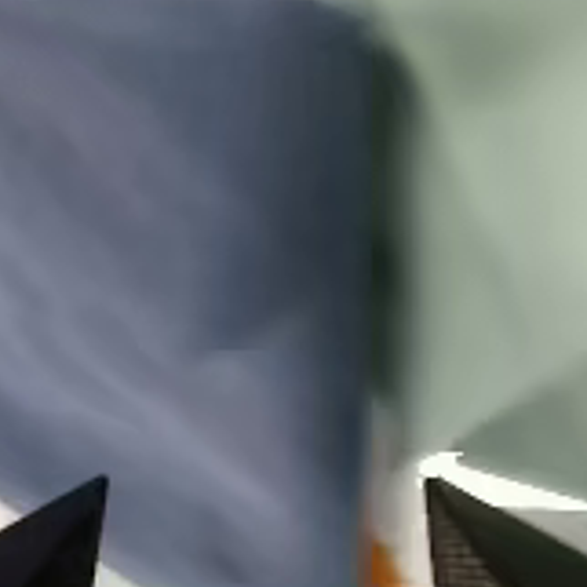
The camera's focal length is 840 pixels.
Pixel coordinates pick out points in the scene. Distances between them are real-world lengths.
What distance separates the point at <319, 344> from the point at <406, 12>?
0.067 metres
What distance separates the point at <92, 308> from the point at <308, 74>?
0.096 metres
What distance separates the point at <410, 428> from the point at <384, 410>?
0.007 metres
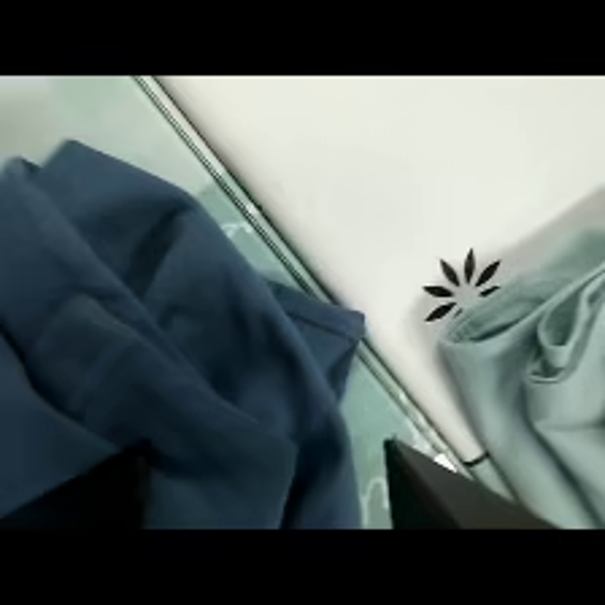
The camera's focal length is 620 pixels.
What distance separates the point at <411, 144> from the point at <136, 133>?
0.116 metres
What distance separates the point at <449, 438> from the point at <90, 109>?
0.215 metres
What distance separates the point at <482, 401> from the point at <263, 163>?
0.148 metres
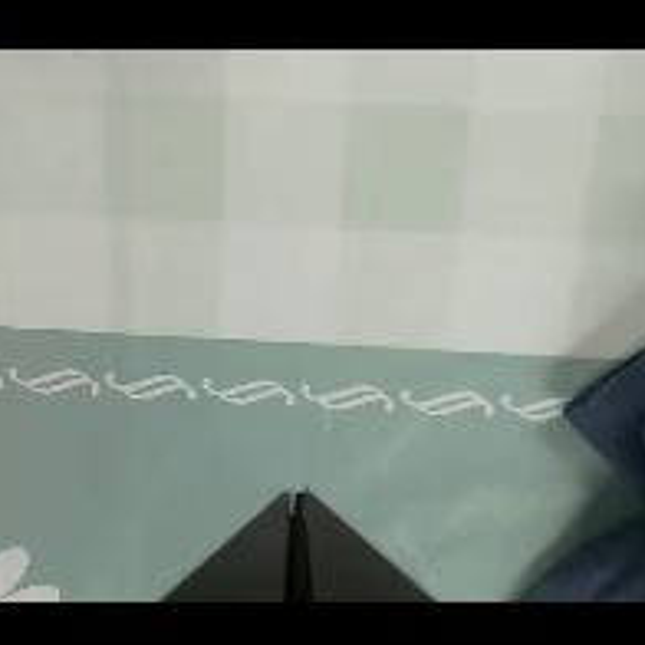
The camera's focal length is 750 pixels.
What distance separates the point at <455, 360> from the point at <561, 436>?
0.049 metres
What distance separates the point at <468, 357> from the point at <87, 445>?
0.146 metres
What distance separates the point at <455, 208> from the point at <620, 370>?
0.084 metres
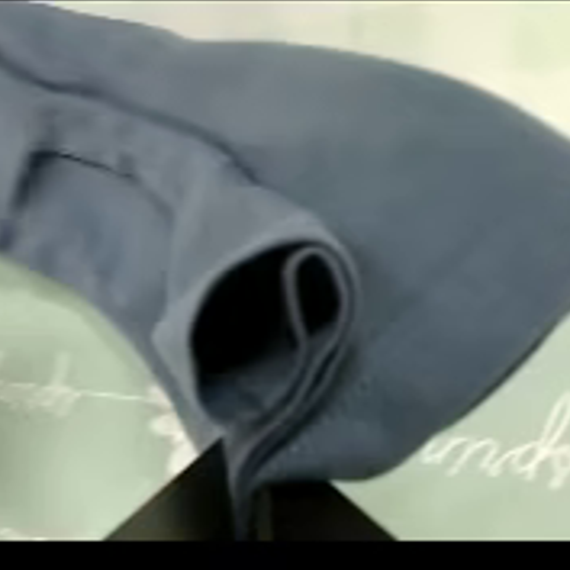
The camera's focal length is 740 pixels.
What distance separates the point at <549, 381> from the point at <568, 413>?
0.017 metres
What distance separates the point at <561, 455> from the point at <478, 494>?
0.045 metres
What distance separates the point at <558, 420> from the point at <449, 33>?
0.189 metres
